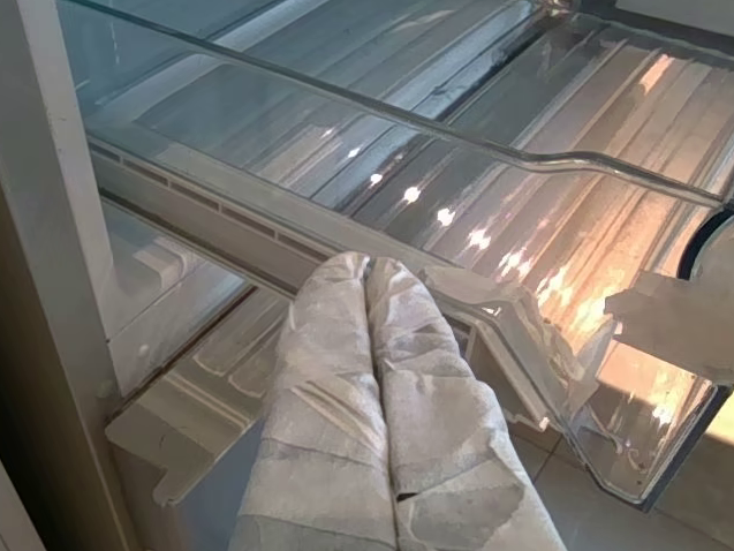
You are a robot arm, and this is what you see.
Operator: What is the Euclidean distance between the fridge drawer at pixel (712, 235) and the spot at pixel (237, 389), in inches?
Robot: 10.0 inches or so.
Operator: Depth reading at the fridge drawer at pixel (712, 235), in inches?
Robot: Approximately 8.3 inches.
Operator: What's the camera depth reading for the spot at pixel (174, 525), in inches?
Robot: 14.0 inches.
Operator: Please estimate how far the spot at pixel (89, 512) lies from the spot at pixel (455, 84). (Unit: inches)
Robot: About 16.1 inches apart.
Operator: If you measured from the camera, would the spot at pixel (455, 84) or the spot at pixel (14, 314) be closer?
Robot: The spot at pixel (14, 314) is closer.
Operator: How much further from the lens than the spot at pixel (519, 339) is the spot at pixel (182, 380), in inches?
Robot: 4.4 inches more distance.
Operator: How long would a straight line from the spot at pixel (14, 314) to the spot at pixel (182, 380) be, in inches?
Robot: Best guess: 4.1 inches.
